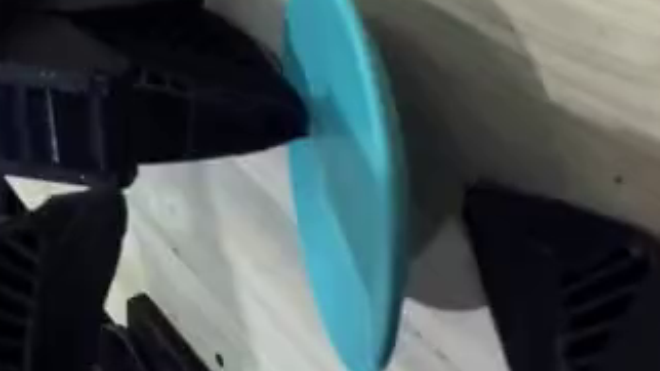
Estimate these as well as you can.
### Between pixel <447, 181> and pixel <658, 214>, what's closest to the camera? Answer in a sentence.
That's pixel <658, 214>.

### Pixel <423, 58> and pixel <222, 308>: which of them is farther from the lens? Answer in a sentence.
It's pixel <222, 308>.

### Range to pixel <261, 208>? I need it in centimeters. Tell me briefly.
Close to 30.7 centimeters.

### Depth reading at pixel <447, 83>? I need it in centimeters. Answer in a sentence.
It's roughly 20.6 centimeters from the lens.

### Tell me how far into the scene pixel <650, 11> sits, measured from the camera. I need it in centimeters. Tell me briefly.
15.7 centimeters or so.

